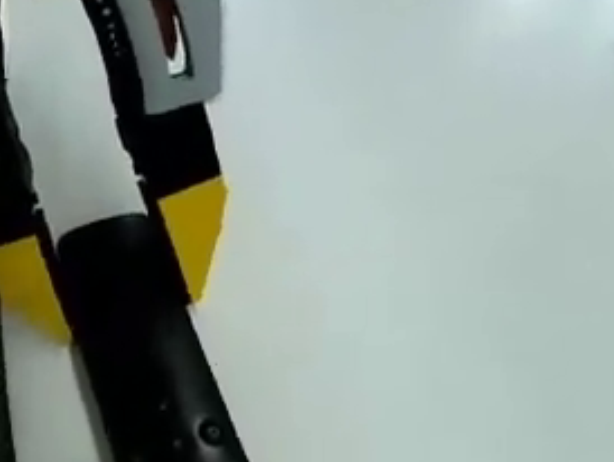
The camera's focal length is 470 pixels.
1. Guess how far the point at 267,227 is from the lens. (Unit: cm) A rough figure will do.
19
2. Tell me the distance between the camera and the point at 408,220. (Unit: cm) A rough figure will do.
21
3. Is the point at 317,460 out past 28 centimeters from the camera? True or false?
false
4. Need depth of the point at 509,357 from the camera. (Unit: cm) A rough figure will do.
18
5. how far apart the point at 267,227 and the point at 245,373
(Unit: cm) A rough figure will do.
6
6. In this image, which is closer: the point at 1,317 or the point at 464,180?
point at 1,317
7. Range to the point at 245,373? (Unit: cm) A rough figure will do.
15
